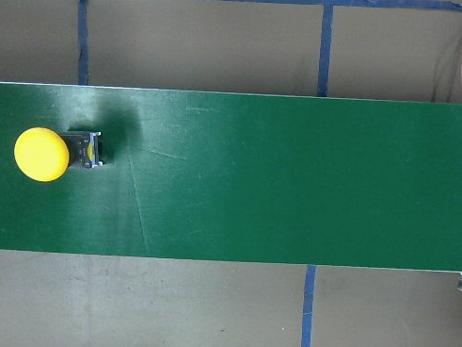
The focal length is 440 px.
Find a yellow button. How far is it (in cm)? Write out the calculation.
Location: (41, 152)
Edge pixels: (41, 127), (41, 181)
Size in the image = 181 - 127 = 54 px
Real size ≈ 4.1 cm
Distance = focal length · real size / size in the image = 440 · 4.1 / 54 = 33.4 cm
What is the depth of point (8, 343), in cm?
49.1
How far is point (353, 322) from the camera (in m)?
0.48
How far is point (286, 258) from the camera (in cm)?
39.4
